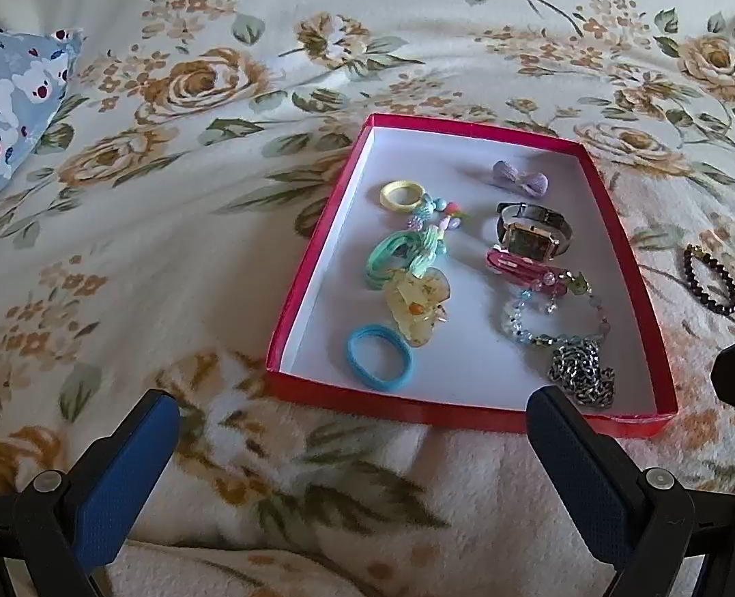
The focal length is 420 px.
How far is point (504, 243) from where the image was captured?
0.948ft

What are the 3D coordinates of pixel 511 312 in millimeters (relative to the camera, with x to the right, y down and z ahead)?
(90, 10, 254)

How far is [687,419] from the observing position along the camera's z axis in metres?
0.19

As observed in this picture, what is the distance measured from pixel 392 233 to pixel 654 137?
0.38m

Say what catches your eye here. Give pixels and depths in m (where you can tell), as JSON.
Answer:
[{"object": "floral blanket", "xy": [278, 7], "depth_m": 0.460}, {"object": "watch", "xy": [535, 229]}, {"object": "red-rimmed box", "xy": [472, 258], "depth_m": 0.287}, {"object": "dark bead bracelet", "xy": [712, 277]}, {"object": "metal chain", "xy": [585, 373]}]

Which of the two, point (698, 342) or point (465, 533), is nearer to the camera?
point (465, 533)

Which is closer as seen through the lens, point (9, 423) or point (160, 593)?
point (160, 593)

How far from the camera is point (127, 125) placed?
18.44 inches

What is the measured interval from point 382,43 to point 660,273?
46.1cm

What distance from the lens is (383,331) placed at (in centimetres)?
23.9

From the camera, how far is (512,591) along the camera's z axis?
0.494 feet

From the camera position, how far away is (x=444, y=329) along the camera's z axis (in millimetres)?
248

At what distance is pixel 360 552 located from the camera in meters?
0.18

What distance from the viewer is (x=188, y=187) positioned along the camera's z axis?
0.36m

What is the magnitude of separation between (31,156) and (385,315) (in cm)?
57.6

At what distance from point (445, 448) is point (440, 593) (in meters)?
0.07

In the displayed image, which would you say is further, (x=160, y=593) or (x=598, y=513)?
(x=160, y=593)

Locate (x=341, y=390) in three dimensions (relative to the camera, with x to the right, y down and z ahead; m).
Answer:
(-0.012, 0.043, 0.194)
